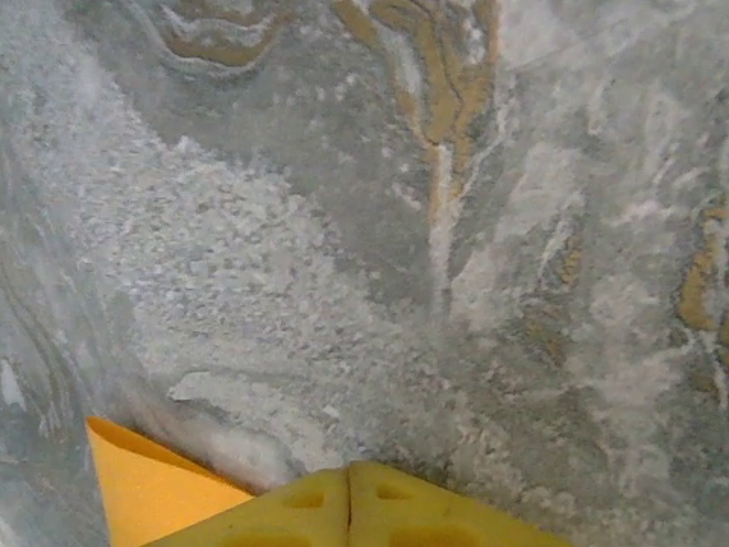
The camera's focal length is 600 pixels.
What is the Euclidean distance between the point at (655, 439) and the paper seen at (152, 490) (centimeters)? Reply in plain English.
About 11.2 centimetres, straight-line.
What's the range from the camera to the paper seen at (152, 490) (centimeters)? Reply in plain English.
Its depth is about 13.6 centimetres.
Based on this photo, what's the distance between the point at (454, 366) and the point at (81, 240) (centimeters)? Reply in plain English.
Around 11.1 centimetres.
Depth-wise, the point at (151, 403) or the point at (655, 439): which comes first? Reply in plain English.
That's the point at (655, 439).
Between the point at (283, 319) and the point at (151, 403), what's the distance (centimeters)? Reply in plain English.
I get 5.7 centimetres.
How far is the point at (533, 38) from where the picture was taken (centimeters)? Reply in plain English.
About 6.8 centimetres from the camera.
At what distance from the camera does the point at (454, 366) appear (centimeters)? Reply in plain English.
8.2 centimetres or so.
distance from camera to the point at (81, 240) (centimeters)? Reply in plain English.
Estimated at 15.0 centimetres.
